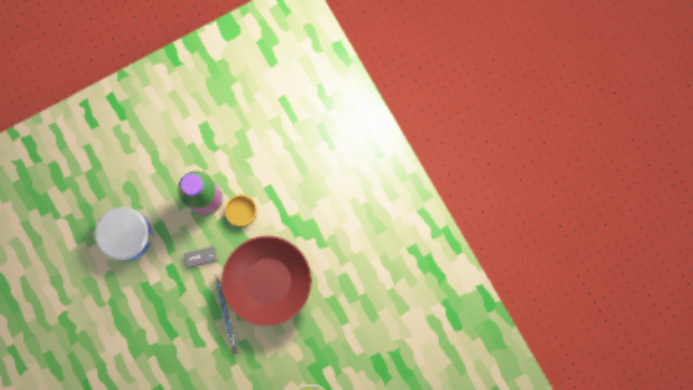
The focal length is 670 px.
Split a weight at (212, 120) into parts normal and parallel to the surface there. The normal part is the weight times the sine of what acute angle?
90°
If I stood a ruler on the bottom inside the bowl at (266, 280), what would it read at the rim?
34 mm
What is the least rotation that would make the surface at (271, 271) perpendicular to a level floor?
90°
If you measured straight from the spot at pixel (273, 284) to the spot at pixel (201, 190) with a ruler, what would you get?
199 mm
